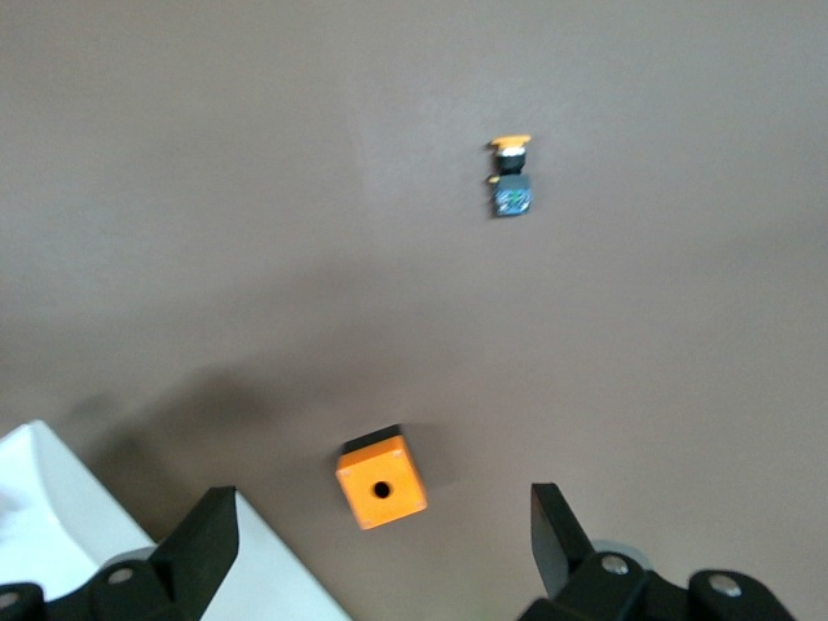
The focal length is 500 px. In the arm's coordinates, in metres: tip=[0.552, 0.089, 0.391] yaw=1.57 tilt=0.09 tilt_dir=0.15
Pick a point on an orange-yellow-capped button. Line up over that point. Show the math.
Orange-yellow-capped button: pixel (511, 175)
Where the gripper would land: (398, 294)
Gap right in the picture ≈ 0.117 m
Gap up in the picture ≈ 0.123 m
Picture right, in the arm's axes = (cos(yaw), sin(yaw)) = (cos(1.57), sin(1.57)) = (0.001, 1.000)
Picture up, in the arm's axes = (-sin(yaw), cos(yaw)) = (-1.000, 0.001)
Move = gap right × picture right + gap up × picture up = 0.117 × (0.001, 1.000) + 0.123 × (-1.000, 0.001) = (-0.123, 0.117) m
Goal = tip + move = (0.552, 0.089) + (-0.123, 0.117) = (0.429, 0.206) m
Length of the move = √((-0.123)² + 0.117²) = 0.170 m
Lined up already (within 0.02 m)? 0.170 ≥ 0.02, so no
